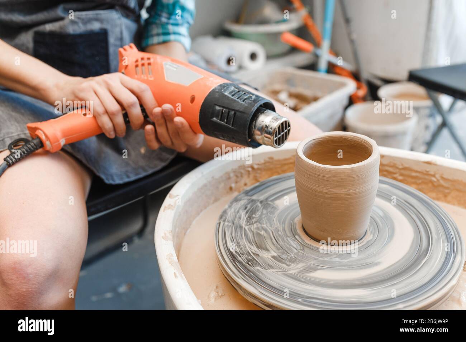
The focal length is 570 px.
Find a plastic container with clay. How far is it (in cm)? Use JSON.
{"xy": [312, 89], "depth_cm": 155.1}
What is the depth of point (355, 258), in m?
0.636
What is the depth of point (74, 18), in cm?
82.1
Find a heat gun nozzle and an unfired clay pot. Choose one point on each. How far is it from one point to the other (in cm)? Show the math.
Heat gun nozzle: pixel (270, 128), depth ≈ 66.5 cm
Unfired clay pot: pixel (336, 185), depth ≈ 60.8 cm
Gap across the image ≈ 9.3 cm
Depth gap = 66.5 − 60.8 = 5.7 cm
Total distance = √(gap across the image² + depth gap²) = √(9.3² + 5.7²) = 10.9 cm
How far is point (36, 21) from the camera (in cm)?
82.2
